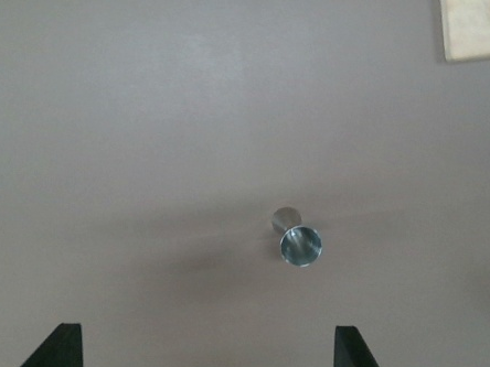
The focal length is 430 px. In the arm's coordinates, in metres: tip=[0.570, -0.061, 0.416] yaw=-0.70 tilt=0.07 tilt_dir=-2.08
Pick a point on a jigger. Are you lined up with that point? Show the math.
Jigger: at (298, 239)
Spot straight below the gripper: (226, 170)
Error right in the image ~ 0.083 m
Error up in the image ~ -0.070 m
Image right, in the arm's axes = (cos(yaw), sin(yaw)) = (cos(-0.70), sin(-0.70)) = (0.765, -0.644)
Image up, in the arm's axes = (-sin(yaw), cos(yaw)) = (0.644, 0.765)
Move = error right * image right + error up * image up = 0.083 * (0.765, -0.644) + (-0.070) * (0.644, 0.765) = (0.018, -0.107) m
Goal = tip + move = (0.570, -0.061) + (0.018, -0.107) = (0.588, -0.168) m
Distance to move = sqrt(0.018**2 + (-0.107)**2) = 0.109 m
Lined up (within 0.02 m)? 0.109 >= 0.02, so no
